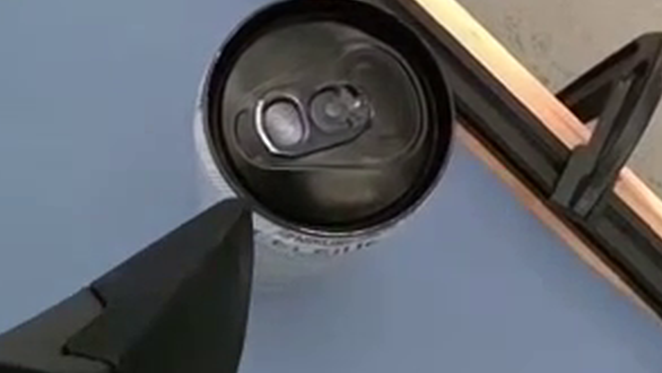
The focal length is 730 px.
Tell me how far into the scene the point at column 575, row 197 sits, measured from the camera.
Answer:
296 mm
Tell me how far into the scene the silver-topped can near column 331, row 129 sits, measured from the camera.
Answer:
155 mm
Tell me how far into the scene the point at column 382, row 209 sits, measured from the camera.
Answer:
155 mm
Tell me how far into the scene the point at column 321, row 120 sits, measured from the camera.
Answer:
155 mm
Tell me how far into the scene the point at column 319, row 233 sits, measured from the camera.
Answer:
151 mm
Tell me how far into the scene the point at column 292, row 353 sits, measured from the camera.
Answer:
295 mm
